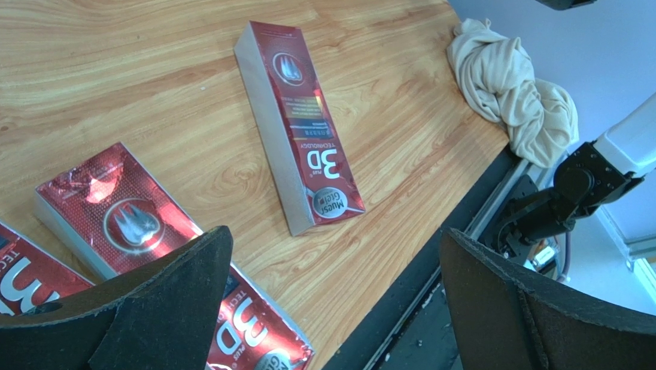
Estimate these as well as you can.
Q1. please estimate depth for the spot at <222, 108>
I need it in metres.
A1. 0.349

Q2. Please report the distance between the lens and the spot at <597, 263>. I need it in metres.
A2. 0.644

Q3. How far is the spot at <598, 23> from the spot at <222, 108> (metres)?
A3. 0.631

